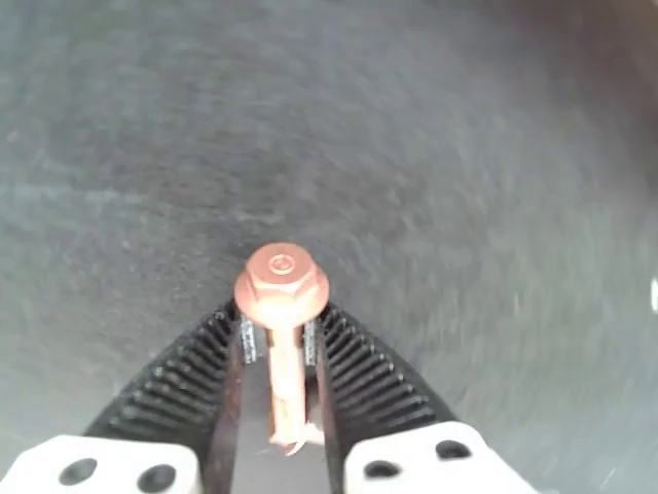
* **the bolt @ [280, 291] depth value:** 11.3 cm.
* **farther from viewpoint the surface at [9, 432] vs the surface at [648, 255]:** The surface at [9, 432].
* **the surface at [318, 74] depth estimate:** 11.1 cm.
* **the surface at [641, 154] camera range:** 11.4 cm.
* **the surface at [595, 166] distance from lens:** 11.7 cm.
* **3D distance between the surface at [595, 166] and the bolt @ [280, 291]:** 8.5 cm.
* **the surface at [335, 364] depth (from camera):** 10.5 cm.
